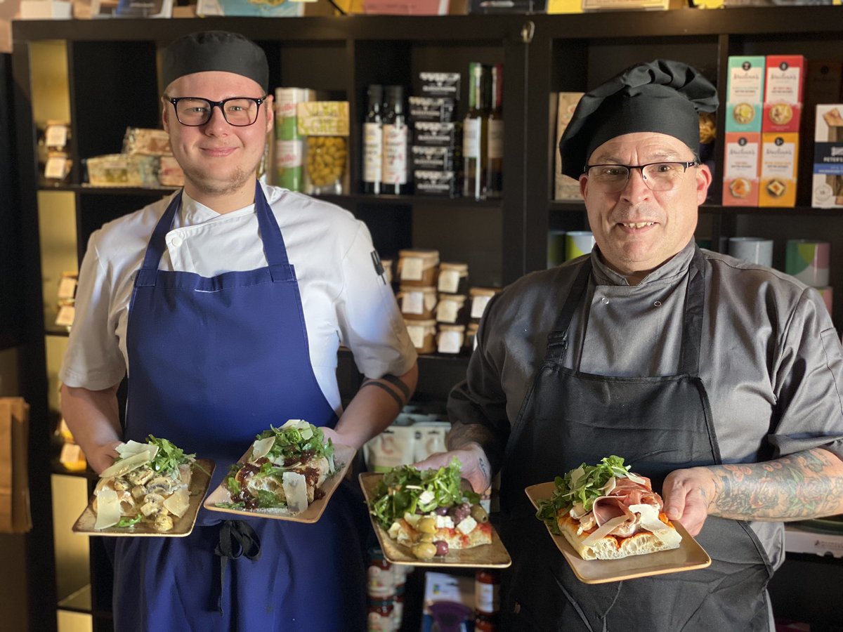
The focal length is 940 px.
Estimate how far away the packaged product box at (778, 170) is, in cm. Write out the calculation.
Endpoints: (781, 132), (777, 207)
Actual size ~ 19.8 cm
Size in pixels = sqrt((781 - 777)**2 + (207 - 132)**2) = 75 px
Distance = focal length * actual size / size in pixels = 940 * 19.8 / 75 = 248.2 cm
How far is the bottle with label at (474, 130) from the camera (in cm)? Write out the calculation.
Endpoints: (474, 62), (474, 198)
Actual size ~ 39.3 cm
Size in pixels = 198 - 62 = 136 px
Distance = focal length * actual size / size in pixels = 940 * 39.3 / 136 = 271.6 cm
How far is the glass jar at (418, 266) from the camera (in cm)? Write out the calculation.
Endpoints: (397, 267), (438, 267)
Actual size ~ 12.4 cm
Size in pixels = 438 - 397 = 41 px
Distance = focal length * actual size / size in pixels = 940 * 12.4 / 41 = 284.3 cm
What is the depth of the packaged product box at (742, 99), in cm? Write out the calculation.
Endpoints: (747, 56), (742, 132)
Actual size ~ 20.0 cm
Size in pixels = sqrt((747 - 742)**2 + (132 - 56)**2) = 76 px
Distance = focal length * actual size / size in pixels = 940 * 20.0 / 76 = 247.4 cm
